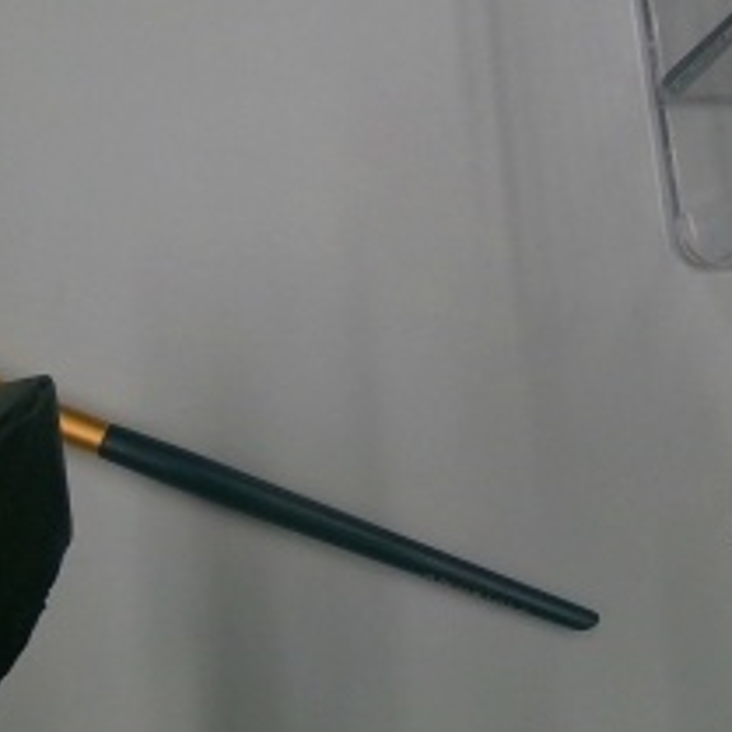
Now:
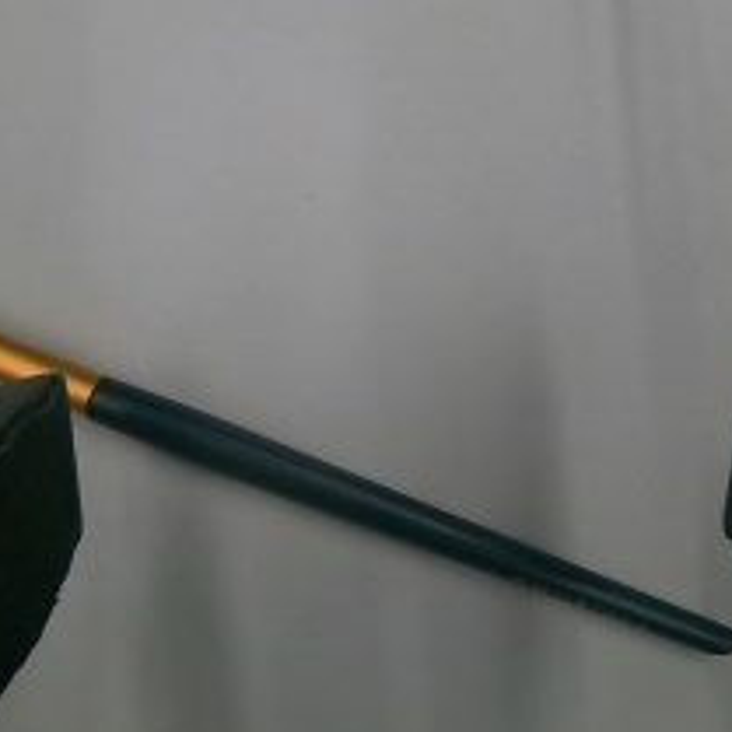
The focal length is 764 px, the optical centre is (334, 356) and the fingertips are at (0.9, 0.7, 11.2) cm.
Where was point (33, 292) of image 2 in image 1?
[58, 358]
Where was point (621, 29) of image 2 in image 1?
[505, 156]
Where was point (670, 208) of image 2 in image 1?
[545, 291]
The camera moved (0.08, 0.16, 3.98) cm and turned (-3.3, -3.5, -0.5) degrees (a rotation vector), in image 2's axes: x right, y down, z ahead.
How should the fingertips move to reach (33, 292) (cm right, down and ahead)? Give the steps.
In image 1: (58, 358)
Lens distortion: small
With the camera's turn undone = (58, 358) rotated by (3.3, 3.5, 0.5) degrees = (109, 312)
Shift in x = 109 - 33 = 76 px
Pixels from centre = 109 - 334 = -225 px
Depth = (focal length * move right - pixels from centre * move ahead) / shift = (764 * 0.08 - (-225) * 3.98) / 76 = (61.12 - (-895.5)) / 76 = 956.62 / 76 = 12.6 cm
Right of the camera = (x - centre x) * depth / focal length = (33 - 334) * 12.6 / 764 = -5.0 cm
Down from the camera = (y - centre y) * depth / focal length = (292 - 356) * 12.6 / 764 = -1.1 cm
From the fingertips = (right, down, depth) - fingertips = (-5.0, -1.1, 12.6) - (0.9, 0.7, 11.2) = (-5.9, -1.8, 1.4) cm
Would closing now pinch that exact spot? no
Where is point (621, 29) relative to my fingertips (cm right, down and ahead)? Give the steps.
In image 1: (505, 156)
Lens distortion: small
With the camera's turn undone = (505, 156) rotated by (3.3, 3.5, 0.5) degrees = (560, 106)
Shift in y = 106 - 29 = 77 px
Pixels from centre = 106 - 356 = -250 px
Depth = (focal length * move down - pixels from centre * move ahead) / shift = (764 * 0.16 - (-250) * 3.98) / 77 = (122.24 - (-995)) / 77 = 1117.24 / 77 = 14.5 cm
Right of the camera = (x - centre x) * depth / focal length = (621 - 334) * 14.5 / 764 = 5.4 cm
Down from the camera = (y - centre y) * depth / focal length = (29 - 356) * 14.5 / 764 = -6.2 cm
From the fingertips = (right, down, depth) - fingertips = (5.4, -6.2, 14.5) - (0.9, 0.7, 11.2) = (4.5, -6.9, 3.3) cm
Would closing now pinch that exact spot? no
